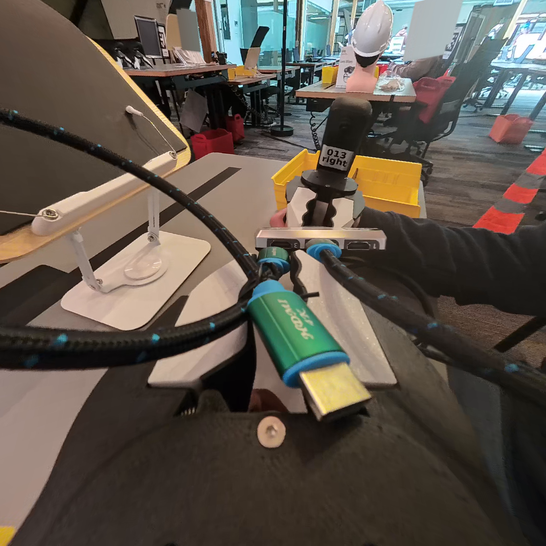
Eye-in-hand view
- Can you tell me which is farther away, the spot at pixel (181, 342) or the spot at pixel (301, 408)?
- The spot at pixel (301, 408)
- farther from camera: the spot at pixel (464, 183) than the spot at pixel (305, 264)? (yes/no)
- Yes
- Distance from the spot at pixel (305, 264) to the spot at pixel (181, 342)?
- About 6.9 centimeters
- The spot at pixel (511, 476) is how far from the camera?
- About 22.6 centimeters
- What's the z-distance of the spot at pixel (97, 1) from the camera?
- About 485.9 centimeters
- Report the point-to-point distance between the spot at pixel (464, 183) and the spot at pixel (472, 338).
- About 200.1 centimeters
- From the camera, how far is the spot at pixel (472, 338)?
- About 108.9 centimeters
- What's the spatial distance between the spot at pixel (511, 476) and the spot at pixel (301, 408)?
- About 21.0 centimeters
